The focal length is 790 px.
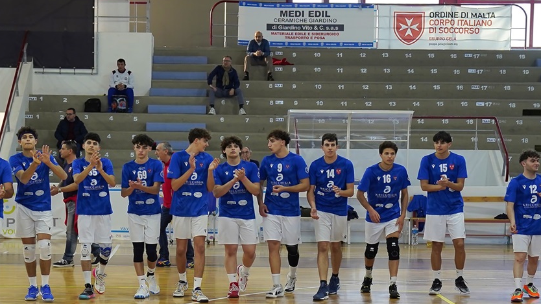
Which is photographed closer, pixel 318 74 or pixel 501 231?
pixel 501 231

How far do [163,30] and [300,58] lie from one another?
225 inches

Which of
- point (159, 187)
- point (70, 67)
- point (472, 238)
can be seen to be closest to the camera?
point (159, 187)

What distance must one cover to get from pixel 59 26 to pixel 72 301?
13810 mm

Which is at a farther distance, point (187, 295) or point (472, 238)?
point (472, 238)

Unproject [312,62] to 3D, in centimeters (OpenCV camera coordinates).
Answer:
(125, -268, 2388)

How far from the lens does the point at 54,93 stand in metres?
22.0

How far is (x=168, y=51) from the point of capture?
24.3 meters

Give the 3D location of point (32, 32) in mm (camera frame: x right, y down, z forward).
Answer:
(-6702, -3362, 21923)

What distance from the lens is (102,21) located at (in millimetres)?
24849

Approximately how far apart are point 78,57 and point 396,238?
14177mm

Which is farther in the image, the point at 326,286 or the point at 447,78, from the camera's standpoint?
the point at 447,78

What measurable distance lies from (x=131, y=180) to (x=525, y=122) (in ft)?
49.0

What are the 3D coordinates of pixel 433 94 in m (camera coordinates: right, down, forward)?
(4.60, -1.61, 22.66)

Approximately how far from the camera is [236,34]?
26.9 m

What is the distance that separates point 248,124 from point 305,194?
12.1 feet

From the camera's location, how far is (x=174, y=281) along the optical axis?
11.6 meters

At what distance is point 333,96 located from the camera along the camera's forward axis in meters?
22.5

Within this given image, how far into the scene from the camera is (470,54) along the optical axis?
24.5 metres

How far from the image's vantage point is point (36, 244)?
9.87 m

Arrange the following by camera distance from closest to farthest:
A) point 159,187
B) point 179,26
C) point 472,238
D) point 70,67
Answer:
point 159,187
point 472,238
point 70,67
point 179,26

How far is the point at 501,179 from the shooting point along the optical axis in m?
19.2

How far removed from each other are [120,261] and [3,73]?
31.4 ft
